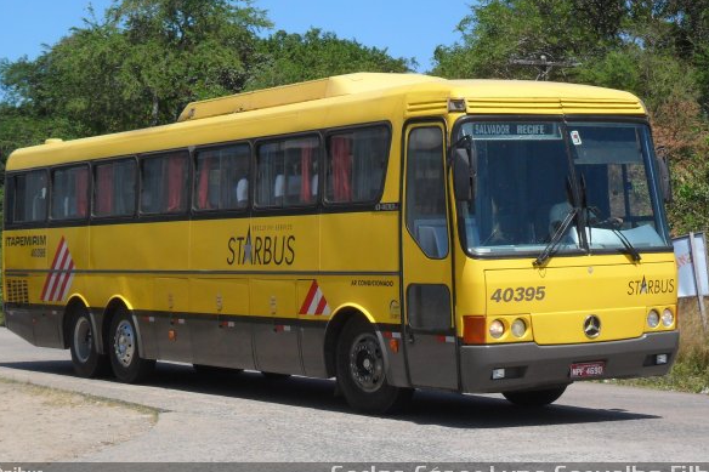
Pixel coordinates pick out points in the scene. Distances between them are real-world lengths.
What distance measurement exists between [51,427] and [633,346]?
547 centimetres

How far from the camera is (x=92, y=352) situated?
2016 cm

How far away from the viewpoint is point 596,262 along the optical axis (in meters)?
13.5

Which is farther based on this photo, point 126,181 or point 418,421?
point 126,181

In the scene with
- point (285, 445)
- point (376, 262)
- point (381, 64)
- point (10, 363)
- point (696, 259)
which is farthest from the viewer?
point (381, 64)

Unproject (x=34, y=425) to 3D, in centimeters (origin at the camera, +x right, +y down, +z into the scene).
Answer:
(-298, 176, 1345)

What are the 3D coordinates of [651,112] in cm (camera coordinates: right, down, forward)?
(677, -282, 3305)

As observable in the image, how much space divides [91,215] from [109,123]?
21.6 metres

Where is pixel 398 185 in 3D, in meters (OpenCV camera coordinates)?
(0.43, -0.49, 13.96)

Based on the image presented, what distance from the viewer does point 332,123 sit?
49.8ft

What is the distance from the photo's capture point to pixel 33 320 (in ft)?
71.4

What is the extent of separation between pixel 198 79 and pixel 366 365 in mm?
26025

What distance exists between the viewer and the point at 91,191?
20.5m

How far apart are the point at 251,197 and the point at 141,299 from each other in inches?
125

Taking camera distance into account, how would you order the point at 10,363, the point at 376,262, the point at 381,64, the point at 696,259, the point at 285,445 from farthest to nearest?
the point at 381,64 → the point at 10,363 → the point at 696,259 → the point at 376,262 → the point at 285,445

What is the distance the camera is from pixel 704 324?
18.8m

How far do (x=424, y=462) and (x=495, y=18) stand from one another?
3300cm

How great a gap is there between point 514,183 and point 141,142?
24.2ft

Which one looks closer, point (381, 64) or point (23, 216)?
point (23, 216)

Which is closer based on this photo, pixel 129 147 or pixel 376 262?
pixel 376 262

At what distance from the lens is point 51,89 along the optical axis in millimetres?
76371

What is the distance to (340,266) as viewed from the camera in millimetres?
14820

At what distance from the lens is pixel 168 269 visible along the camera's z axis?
18.2m
